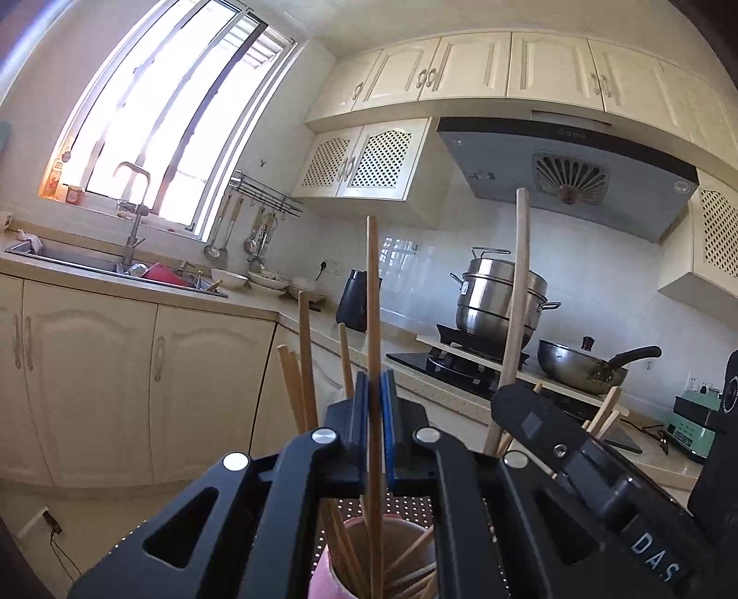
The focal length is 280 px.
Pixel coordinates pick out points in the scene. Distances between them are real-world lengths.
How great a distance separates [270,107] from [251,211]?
60.8 cm

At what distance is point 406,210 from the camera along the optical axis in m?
1.173

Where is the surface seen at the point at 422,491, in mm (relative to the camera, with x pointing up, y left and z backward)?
(-50, -14, -65)

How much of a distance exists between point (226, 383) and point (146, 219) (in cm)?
84.3

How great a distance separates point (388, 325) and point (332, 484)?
4.354 ft

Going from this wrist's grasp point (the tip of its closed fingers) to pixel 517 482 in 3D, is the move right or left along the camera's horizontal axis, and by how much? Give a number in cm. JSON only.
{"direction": "right", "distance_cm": 3.8}

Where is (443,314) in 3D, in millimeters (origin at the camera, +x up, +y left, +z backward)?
(-30, -328, -1274)

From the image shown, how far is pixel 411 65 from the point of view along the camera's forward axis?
3.277 ft

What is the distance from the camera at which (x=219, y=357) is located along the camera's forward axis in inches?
31.64

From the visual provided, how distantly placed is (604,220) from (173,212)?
1.950 metres

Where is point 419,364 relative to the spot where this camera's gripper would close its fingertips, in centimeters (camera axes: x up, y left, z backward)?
(-12.6, -13.9, -66.3)

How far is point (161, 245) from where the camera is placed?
99.0cm

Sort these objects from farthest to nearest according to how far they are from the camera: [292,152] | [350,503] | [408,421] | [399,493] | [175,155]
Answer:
[292,152]
[175,155]
[350,503]
[408,421]
[399,493]

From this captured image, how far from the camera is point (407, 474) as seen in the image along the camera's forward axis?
6.6 cm

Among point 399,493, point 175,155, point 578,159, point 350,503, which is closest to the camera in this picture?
point 399,493

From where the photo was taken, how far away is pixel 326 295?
1637 mm

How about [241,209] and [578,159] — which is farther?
[241,209]

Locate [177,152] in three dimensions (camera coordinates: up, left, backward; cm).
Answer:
(75.0, 93.3, -97.2)

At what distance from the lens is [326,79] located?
1355 millimetres

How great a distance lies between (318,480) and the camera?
0.212ft

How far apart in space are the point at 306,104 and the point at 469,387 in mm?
1686

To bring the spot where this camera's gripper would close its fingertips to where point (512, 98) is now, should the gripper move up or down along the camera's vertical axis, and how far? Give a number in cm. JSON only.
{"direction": "up", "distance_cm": 79.2}

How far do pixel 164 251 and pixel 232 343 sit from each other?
628 millimetres

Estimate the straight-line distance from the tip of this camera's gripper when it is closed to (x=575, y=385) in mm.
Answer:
732

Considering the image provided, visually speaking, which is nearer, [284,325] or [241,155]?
[284,325]

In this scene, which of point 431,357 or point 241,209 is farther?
point 241,209

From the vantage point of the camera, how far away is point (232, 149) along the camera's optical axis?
1.165m
